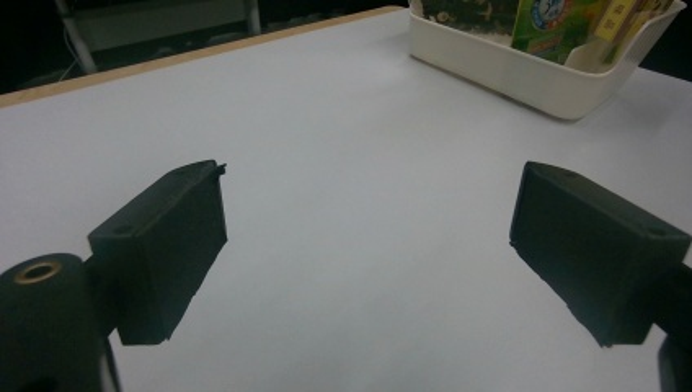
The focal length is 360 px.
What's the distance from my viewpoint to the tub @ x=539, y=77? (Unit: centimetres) Somewhere near 33.1 cm.
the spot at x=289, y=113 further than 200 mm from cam Yes.
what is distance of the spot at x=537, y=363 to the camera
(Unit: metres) The depth is 0.171 m.
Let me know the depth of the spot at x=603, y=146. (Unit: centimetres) I'd estimate 31.7 cm.
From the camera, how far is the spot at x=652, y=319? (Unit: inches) I'd estimate 2.6 in.
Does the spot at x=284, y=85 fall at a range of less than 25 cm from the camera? No.
